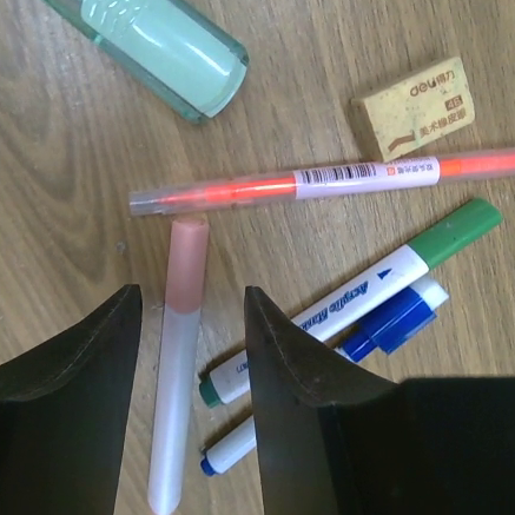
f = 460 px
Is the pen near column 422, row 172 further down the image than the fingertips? No.
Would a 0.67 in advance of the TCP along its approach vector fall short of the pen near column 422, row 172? Yes
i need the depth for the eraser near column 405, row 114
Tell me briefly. 5.6 in from the camera.
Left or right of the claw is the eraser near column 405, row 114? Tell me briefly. My answer: right.
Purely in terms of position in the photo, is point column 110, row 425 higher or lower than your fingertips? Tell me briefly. Point column 110, row 425 is lower in the photo.
